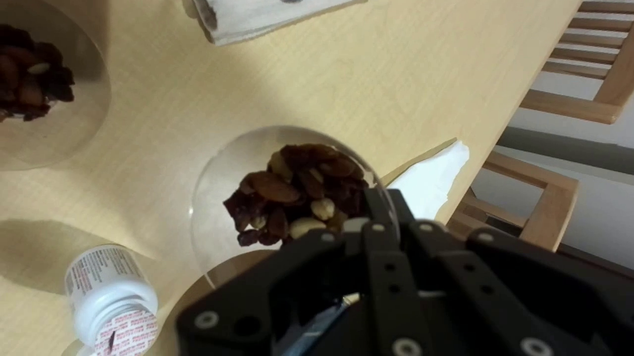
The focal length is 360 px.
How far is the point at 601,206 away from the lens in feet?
4.68

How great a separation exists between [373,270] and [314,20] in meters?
0.32

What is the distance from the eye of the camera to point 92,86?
0.26 meters

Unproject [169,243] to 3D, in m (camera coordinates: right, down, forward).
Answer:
(-0.133, 0.058, 0.322)

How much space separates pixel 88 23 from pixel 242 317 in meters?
0.25

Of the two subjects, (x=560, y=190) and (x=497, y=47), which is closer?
(x=497, y=47)

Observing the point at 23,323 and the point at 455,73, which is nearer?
the point at 23,323

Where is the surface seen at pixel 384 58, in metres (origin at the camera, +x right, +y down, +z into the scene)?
(0.076, -0.142, 0.427)

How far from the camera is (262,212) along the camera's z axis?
0.18m

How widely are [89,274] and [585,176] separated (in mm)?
1548

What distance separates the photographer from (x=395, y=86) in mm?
452

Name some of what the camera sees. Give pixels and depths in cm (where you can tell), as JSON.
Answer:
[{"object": "raised cup", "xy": [215, 188]}, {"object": "label", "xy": [104, 269], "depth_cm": 25.8}]

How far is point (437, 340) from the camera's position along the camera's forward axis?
81 millimetres

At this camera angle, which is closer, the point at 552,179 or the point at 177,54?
the point at 177,54

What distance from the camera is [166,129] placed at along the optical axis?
295mm

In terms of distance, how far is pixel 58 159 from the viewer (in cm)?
25.6

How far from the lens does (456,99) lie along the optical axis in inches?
21.34

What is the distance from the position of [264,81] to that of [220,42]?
56 mm
